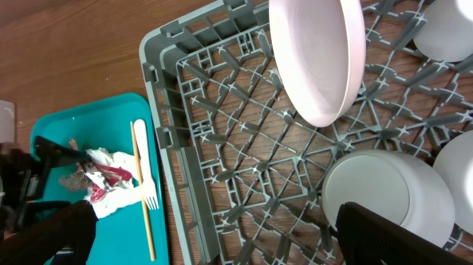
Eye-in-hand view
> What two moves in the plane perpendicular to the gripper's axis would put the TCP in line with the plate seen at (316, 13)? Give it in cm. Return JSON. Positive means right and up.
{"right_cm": 10.0, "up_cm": 6.2}
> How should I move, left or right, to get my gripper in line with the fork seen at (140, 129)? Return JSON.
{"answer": "left"}
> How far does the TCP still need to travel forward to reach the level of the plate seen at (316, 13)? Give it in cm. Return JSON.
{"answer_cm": 21.0}
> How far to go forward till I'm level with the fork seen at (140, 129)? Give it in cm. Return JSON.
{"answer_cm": 33.7}
